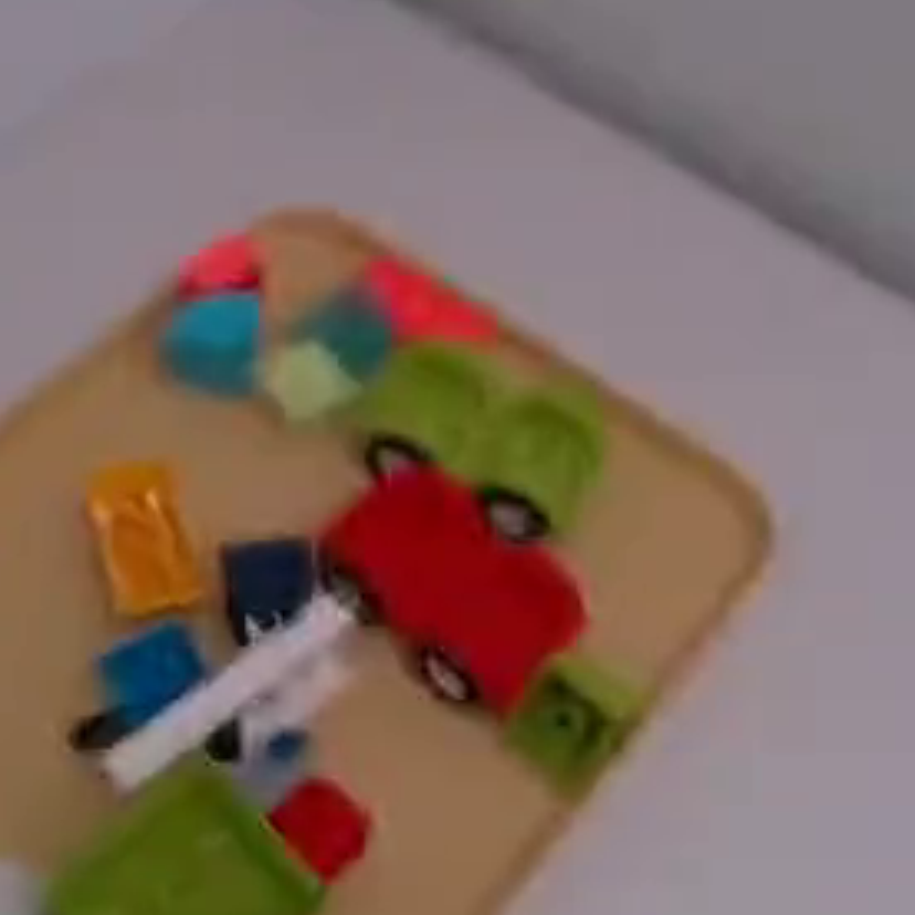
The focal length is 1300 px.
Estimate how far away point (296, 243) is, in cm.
59.1
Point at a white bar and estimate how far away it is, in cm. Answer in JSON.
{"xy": [230, 697], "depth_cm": 42.2}
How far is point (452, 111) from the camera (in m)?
0.66
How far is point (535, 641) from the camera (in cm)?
45.9
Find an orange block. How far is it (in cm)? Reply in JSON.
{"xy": [140, 542], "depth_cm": 47.5}
